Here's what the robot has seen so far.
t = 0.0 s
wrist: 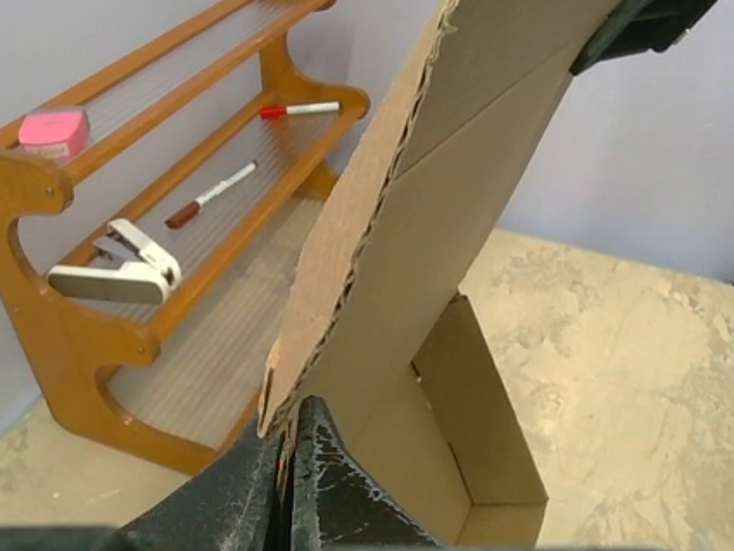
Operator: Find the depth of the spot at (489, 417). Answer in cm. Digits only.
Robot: 47.9
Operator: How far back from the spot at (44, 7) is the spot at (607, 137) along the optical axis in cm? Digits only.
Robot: 25.3
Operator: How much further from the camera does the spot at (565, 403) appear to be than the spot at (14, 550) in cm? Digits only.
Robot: 65.2
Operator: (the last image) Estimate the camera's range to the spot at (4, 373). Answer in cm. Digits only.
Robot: 63.9
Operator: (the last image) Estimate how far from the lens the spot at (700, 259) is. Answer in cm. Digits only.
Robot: 88.8
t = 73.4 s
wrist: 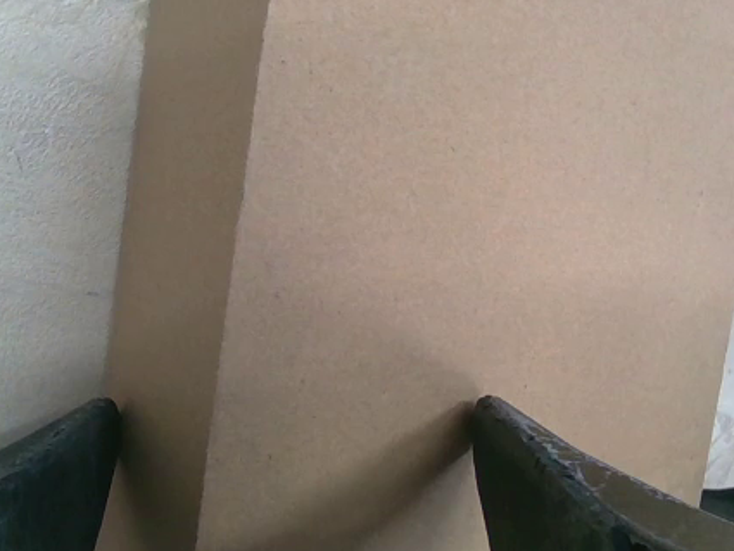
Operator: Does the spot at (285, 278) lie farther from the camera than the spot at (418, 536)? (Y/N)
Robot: N
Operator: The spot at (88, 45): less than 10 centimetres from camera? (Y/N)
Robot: N
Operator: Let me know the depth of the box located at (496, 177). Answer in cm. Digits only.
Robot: 14.3
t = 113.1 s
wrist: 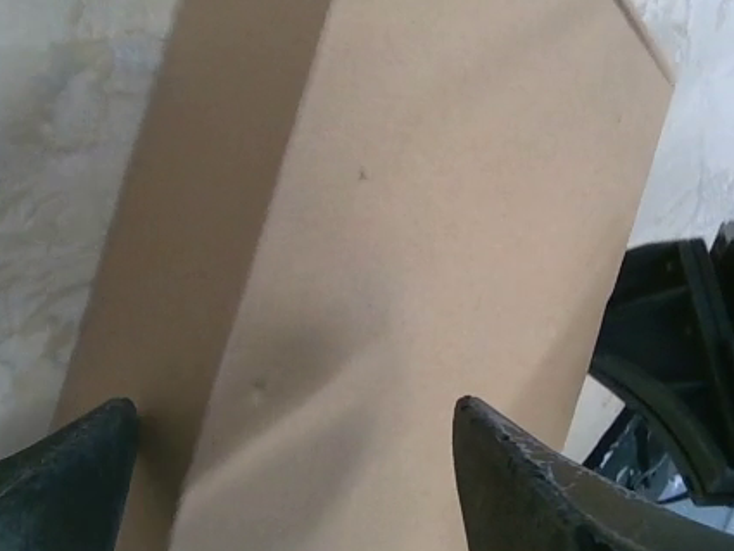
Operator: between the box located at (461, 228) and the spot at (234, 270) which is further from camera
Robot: box located at (461, 228)
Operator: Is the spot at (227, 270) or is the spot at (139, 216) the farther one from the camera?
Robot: spot at (139, 216)
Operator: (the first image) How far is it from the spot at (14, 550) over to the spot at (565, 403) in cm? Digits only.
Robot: 69.6
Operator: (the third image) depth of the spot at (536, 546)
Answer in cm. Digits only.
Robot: 9.3
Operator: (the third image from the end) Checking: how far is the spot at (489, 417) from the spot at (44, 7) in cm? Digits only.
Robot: 52.0
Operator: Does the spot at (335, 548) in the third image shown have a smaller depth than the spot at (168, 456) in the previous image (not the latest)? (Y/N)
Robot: N
